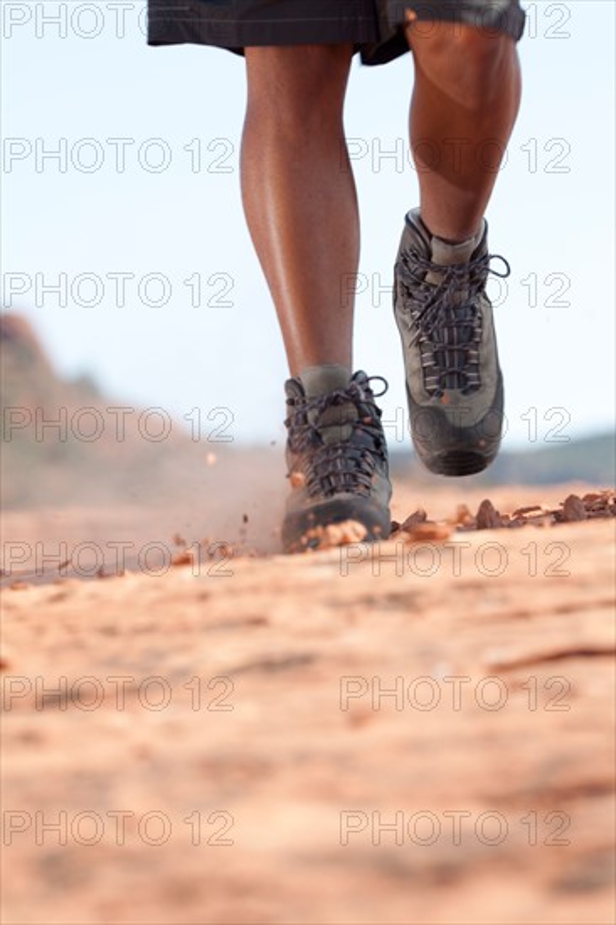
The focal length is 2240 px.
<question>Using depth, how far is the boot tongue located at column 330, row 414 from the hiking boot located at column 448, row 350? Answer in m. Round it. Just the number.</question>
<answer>0.2</answer>
